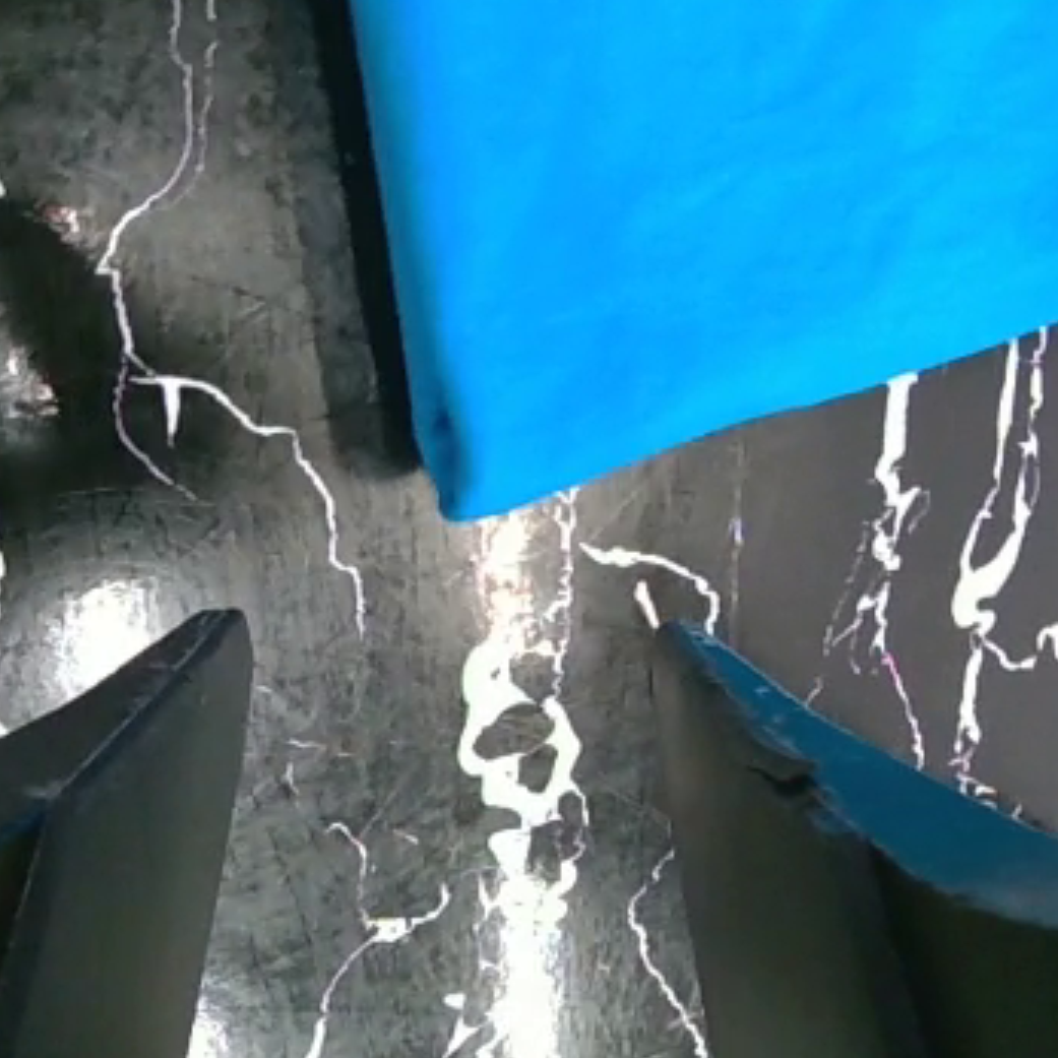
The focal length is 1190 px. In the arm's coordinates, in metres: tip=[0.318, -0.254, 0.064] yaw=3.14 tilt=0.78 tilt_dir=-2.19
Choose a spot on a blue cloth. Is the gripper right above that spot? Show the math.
Blue cloth: at (797, 80)
Where the gripper would land: (297, 551)
Offset right in the image ≈ 0.083 m
Offset up in the image ≈ 0.075 m
Image right, in the arm's axes = (cos(yaw), sin(yaw)) = (cos(3.14), sin(3.14)) = (-1.000, 0.002)
Image up, in the arm's axes = (-sin(yaw), cos(yaw)) = (-0.002, -1.000)
Move = offset right * image right + offset up * image up = 0.083 * (-1.000, 0.002) + 0.075 * (-0.002, -1.000) = (-0.083, -0.075) m
Target = tip + move = (0.318, -0.254) + (-0.083, -0.075) = (0.235, -0.329) m
Length of the move = sqrt((-0.083)^2 + (-0.075)^2) = 0.112 m
Lined up (within 0.02 m)? 0.112 >= 0.02, so no
